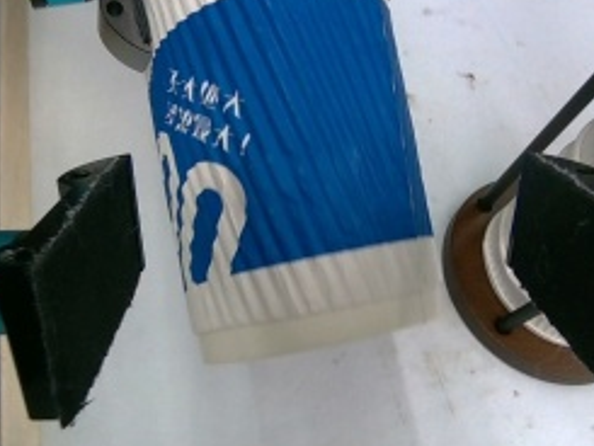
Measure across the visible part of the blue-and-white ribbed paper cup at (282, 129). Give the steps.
Real size ≈ 5.0 cm
Edge pixels: (161, 150), (405, 108)
Apparent size = sqrt((405 - 161)^2 + (150 - 108)^2) = 248 px
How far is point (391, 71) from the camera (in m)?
0.11
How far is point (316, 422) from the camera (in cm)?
21.5
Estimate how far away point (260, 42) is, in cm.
9.9
